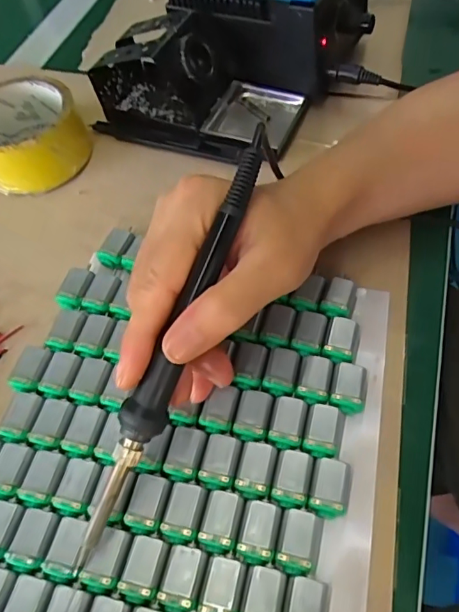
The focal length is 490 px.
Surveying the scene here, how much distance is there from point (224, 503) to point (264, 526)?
23 millimetres

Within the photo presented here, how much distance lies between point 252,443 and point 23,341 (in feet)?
0.539

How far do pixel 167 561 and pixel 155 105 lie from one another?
35.4cm

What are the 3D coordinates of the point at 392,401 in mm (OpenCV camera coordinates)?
(95, 55, 282)

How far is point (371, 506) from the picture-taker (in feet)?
0.846

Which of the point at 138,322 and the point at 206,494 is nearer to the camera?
the point at 138,322

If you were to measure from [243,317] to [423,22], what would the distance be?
439 mm

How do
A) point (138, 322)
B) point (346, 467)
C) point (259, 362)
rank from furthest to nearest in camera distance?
1. point (259, 362)
2. point (346, 467)
3. point (138, 322)

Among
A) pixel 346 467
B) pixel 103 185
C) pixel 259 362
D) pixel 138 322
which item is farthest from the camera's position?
pixel 103 185

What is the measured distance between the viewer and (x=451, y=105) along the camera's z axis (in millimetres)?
302

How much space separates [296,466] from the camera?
260 millimetres

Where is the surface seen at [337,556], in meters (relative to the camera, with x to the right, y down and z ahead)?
(0.054, 0.123, 0.249)

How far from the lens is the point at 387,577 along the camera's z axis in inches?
9.57

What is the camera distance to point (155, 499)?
262mm

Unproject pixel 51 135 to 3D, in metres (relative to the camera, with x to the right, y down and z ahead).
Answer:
(-0.130, -0.126, 0.365)

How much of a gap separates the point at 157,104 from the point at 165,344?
29.3 centimetres

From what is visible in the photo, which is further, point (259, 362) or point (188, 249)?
point (259, 362)

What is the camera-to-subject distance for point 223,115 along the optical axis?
412 millimetres

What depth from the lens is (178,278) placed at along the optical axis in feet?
0.765

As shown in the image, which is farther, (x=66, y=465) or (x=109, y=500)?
(x=66, y=465)

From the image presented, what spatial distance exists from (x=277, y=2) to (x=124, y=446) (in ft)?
1.056

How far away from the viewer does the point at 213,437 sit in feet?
0.898

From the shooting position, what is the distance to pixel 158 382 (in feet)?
0.765
